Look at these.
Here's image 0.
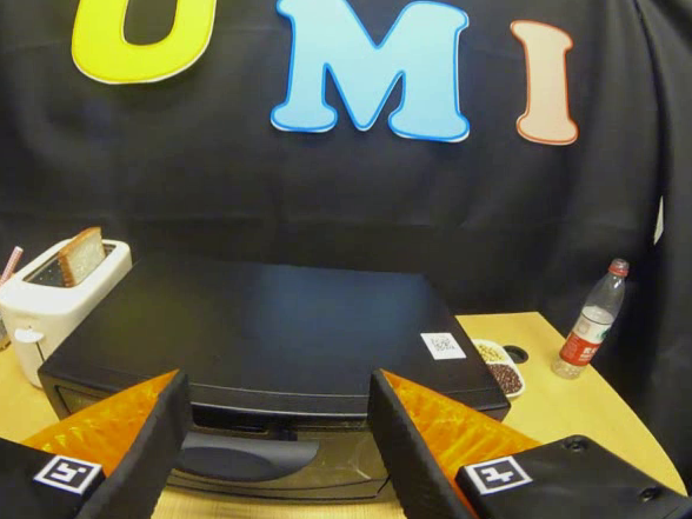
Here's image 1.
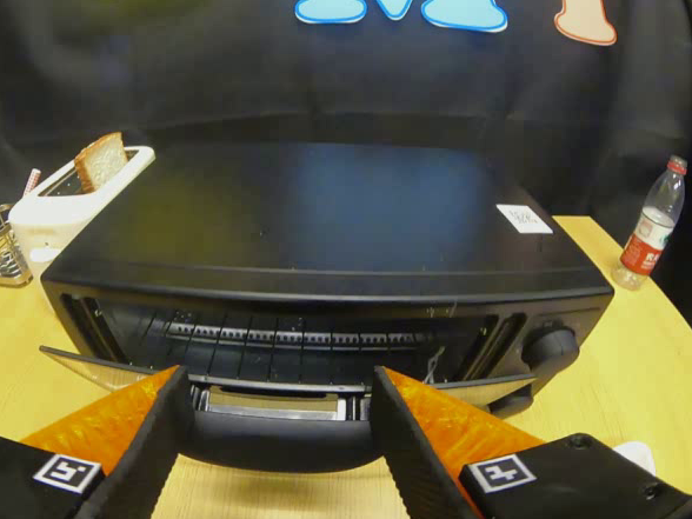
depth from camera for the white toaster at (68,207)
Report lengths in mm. 283 mm
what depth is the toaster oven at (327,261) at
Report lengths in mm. 200 mm
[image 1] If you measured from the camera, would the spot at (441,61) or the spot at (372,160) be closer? the spot at (372,160)
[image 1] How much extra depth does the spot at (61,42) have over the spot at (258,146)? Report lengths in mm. 78 mm
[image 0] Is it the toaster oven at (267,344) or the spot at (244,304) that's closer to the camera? the toaster oven at (267,344)
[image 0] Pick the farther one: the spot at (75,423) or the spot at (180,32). the spot at (180,32)
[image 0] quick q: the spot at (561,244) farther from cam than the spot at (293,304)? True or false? true
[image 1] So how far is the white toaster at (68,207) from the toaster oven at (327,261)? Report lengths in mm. 260 mm
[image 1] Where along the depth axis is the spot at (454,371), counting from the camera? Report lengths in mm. 259 mm
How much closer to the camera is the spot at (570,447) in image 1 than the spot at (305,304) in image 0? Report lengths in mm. 274 mm
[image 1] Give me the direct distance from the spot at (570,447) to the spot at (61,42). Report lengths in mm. 808 mm
